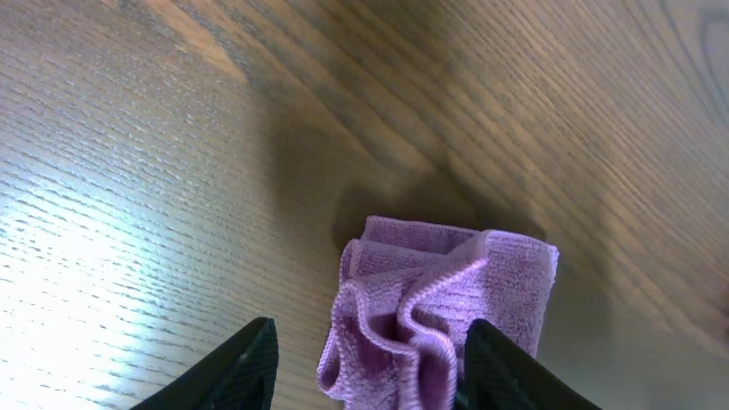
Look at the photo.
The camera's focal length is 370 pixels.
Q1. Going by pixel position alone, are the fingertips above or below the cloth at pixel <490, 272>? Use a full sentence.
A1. In the frame, the fingertips are below the cloth at pixel <490, 272>.

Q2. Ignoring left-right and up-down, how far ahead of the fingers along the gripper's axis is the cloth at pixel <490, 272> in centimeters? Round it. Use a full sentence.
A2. The approach depth from the fingertips to the cloth at pixel <490, 272> is about 9 centimeters.

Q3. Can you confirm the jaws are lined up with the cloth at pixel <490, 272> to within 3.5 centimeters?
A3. No

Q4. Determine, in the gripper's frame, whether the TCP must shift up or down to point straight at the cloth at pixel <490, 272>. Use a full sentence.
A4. In the tool frame, pointing straight at the cloth at pixel <490, 272> requires the gripper to move down.

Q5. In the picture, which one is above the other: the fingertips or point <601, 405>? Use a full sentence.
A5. The fingertips appear above point <601, 405> in the picture.

